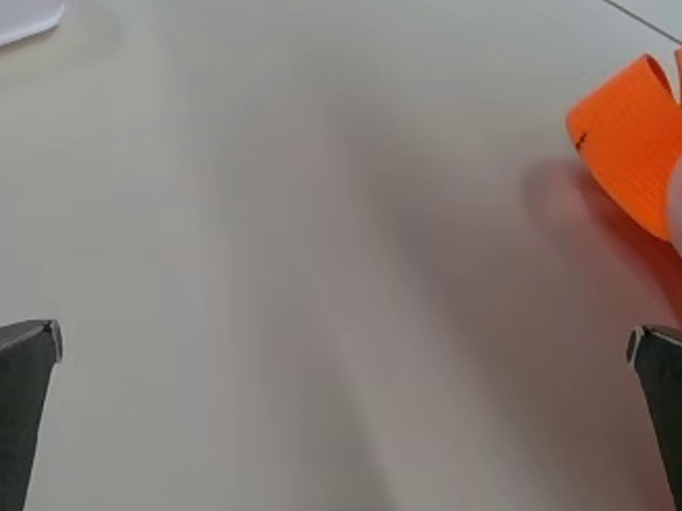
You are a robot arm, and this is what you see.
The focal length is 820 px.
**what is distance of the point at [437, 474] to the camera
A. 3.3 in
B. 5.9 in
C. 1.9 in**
B

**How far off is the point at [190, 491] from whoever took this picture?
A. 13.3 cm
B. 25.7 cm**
A

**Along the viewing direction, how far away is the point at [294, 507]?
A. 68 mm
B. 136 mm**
B

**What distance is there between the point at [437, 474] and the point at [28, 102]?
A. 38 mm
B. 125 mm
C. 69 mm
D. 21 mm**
B

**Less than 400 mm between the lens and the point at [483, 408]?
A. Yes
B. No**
A

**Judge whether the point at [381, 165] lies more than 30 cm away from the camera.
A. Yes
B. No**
B

